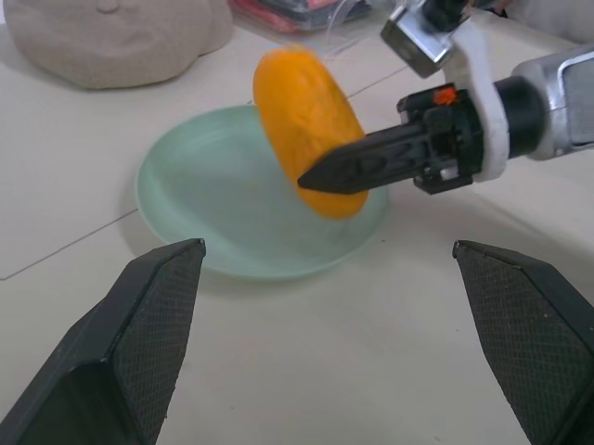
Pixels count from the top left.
Please tell me the depth of the fruit as seen from the camera.
=> 20.1 cm
Where in the image can you see the plate?
=> (205, 205)
So how far away from us is the spot at pixel (319, 320) in this picture?
=> 21.5 cm
What's the depth to the spot at pixel (540, 251)?
=> 26.7 cm
